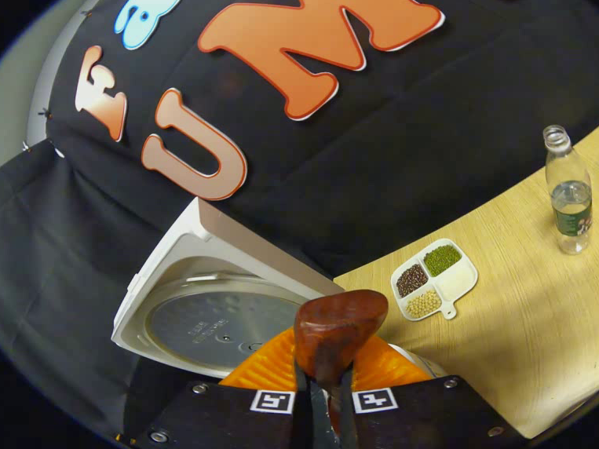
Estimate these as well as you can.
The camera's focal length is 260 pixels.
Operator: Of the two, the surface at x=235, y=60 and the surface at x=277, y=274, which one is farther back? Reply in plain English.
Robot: The surface at x=235, y=60.
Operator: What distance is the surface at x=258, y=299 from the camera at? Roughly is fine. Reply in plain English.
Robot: About 18 cm.
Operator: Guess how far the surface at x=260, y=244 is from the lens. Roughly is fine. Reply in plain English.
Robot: Around 16 cm.
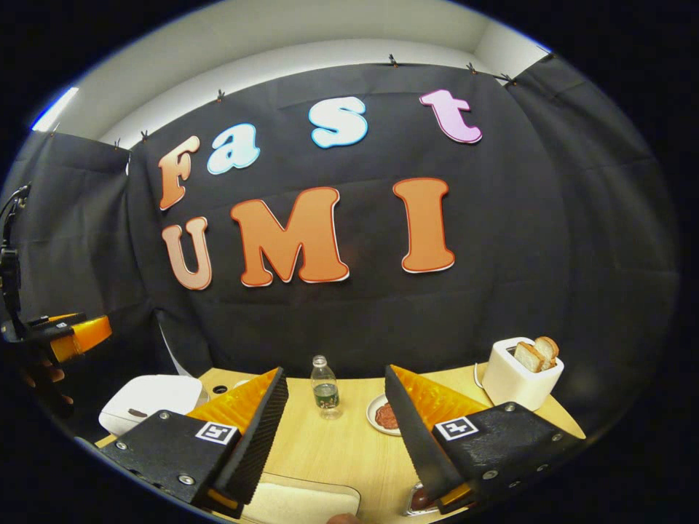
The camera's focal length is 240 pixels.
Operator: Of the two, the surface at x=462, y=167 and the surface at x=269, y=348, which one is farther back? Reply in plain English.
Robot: The surface at x=269, y=348.
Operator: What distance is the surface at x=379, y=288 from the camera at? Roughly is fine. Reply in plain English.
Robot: About 68 cm.
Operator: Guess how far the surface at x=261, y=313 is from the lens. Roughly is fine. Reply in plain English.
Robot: Around 72 cm.
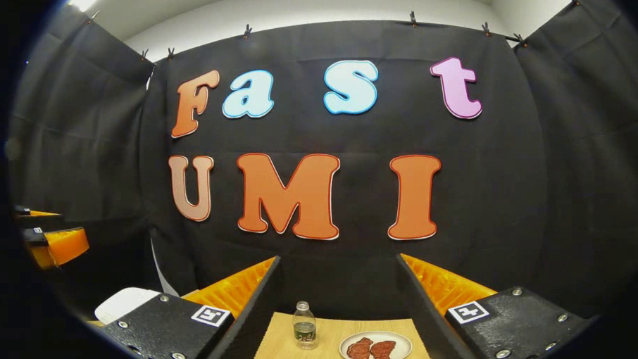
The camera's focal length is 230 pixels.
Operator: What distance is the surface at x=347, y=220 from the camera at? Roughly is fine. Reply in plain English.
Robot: About 69 cm.
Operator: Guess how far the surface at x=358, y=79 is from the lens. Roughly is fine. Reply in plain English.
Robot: Around 71 cm.
